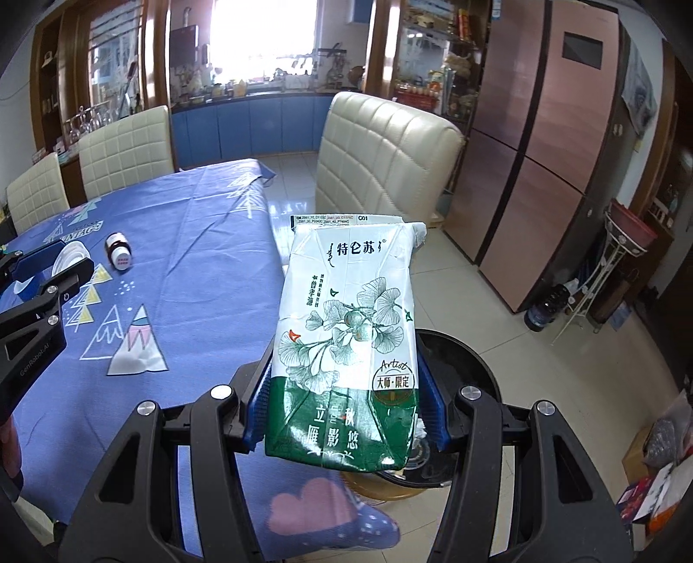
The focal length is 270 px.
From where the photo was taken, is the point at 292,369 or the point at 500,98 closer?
the point at 292,369

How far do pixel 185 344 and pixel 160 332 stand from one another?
42mm

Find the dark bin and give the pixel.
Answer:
[471,359]

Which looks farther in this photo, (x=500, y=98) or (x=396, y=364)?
(x=500, y=98)

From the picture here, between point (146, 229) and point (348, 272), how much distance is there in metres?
0.473

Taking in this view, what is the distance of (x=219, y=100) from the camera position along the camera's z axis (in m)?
2.366

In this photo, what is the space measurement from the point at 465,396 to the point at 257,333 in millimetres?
236

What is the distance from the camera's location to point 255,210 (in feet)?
1.467

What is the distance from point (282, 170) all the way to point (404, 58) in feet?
5.460

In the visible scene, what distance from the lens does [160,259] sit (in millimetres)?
334

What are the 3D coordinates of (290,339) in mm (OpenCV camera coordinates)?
(-20, 22, 94)

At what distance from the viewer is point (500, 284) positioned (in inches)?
54.37

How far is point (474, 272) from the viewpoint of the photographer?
5.117ft

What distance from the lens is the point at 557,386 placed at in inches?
38.33

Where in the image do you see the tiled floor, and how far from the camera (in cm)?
(479, 310), 133.2 cm

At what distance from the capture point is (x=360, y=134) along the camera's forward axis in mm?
436

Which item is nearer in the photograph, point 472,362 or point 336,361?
point 336,361

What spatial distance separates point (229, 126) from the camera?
98.53 inches

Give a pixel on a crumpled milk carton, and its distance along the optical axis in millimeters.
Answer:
[347, 341], 93 millimeters

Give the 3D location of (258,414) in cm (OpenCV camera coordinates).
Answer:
(-2.7, 4.3, 7.3)
